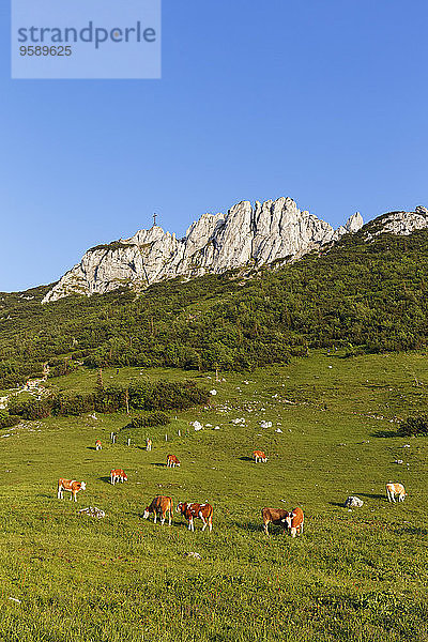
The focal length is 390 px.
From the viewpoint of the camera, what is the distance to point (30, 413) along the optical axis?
53406 millimetres

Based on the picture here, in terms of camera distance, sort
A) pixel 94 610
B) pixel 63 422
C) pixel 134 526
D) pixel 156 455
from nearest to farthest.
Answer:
pixel 94 610, pixel 134 526, pixel 156 455, pixel 63 422

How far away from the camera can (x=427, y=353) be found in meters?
66.8

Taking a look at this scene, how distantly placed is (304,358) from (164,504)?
59652mm

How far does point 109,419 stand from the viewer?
50844mm

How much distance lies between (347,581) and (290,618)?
11.8ft

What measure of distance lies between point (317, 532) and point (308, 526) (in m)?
0.82

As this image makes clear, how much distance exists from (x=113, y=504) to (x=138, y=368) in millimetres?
59961

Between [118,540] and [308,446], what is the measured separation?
26942mm

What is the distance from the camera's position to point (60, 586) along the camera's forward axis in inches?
402

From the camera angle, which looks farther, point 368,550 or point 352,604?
point 368,550

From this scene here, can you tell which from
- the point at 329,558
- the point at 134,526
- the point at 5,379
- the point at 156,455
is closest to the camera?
the point at 329,558

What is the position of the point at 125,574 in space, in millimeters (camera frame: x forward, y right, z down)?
(11688, -2677, 7675)

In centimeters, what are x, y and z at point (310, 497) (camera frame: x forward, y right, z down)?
(2450, 616, 1119)

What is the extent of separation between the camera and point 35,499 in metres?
20.8

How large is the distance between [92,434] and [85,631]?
39.0m

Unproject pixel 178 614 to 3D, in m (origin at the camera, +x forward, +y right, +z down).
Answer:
(9.23, -0.86, 7.03)

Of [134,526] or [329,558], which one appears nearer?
[329,558]

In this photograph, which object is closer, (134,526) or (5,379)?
(134,526)

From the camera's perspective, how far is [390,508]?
21922 millimetres

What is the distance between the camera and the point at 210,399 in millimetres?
54594

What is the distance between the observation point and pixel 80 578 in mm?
10914

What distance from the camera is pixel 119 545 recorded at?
14242 millimetres
